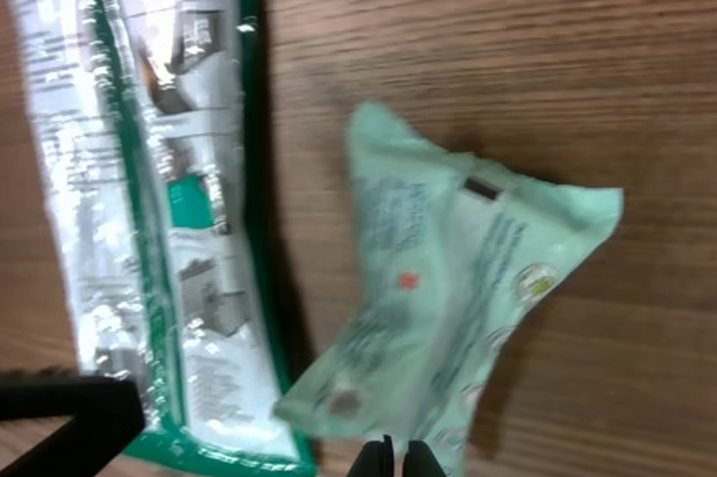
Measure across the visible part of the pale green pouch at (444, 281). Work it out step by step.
Real size ≈ 9.1 cm
Edge pixels: (390, 434), (488, 160)
Apparent size = sqrt((488 - 390)^2 + (434 - 160)^2) = 291 px
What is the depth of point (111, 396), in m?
0.147
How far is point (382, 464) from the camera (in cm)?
8.1
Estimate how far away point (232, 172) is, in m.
0.202
